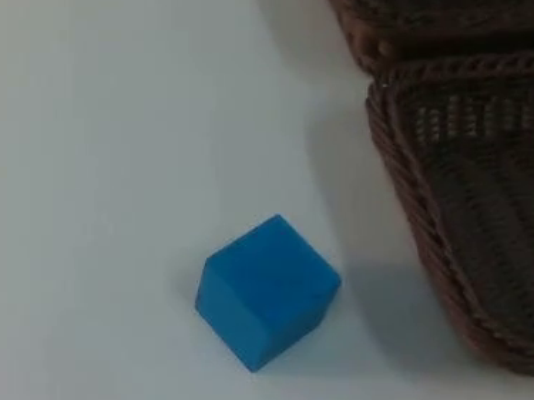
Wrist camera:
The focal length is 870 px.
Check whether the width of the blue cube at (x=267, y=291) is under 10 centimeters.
Yes
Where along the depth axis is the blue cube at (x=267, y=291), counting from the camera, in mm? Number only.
416
